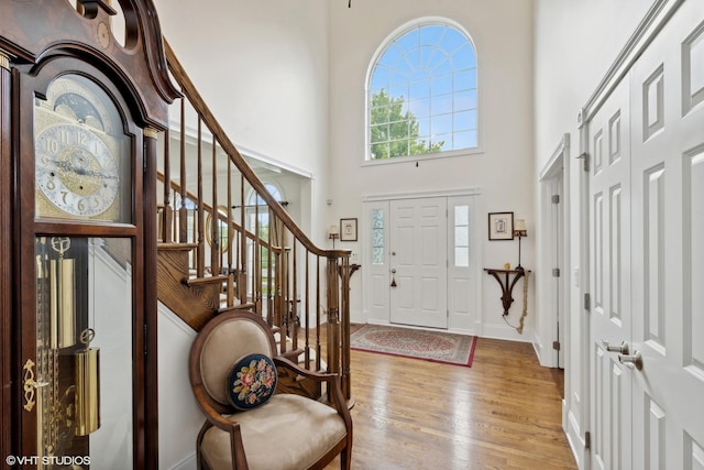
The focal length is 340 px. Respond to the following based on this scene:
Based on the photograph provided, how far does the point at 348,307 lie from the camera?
2574 mm

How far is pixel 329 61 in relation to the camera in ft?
18.8

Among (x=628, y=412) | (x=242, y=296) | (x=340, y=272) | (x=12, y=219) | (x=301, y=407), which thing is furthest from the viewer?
(x=340, y=272)

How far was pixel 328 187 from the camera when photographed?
5.66 metres

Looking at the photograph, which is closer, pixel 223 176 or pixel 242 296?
pixel 242 296

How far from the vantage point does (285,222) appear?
229 cm

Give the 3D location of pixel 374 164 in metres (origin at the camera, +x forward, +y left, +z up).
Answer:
(5.39, -0.36, 1.13)

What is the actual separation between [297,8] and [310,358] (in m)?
4.79

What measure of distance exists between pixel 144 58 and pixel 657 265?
1.86m

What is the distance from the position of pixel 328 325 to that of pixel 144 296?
148 cm

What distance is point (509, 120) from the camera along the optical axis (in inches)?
181

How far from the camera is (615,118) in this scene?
154 cm

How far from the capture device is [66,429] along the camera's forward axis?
101 centimetres

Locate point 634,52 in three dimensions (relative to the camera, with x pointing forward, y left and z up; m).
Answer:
(1.28, -1.08, 0.70)

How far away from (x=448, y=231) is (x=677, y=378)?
3977 mm

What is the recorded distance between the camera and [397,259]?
525 centimetres

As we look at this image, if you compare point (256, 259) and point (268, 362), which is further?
point (256, 259)

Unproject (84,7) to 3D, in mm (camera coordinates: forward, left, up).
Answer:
(974, 775, 659)

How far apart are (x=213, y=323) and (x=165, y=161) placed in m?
0.88

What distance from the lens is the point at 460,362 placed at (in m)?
3.65

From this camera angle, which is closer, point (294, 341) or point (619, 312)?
point (619, 312)

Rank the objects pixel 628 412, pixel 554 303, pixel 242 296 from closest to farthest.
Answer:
pixel 628 412 → pixel 242 296 → pixel 554 303

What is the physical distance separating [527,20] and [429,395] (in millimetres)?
4814
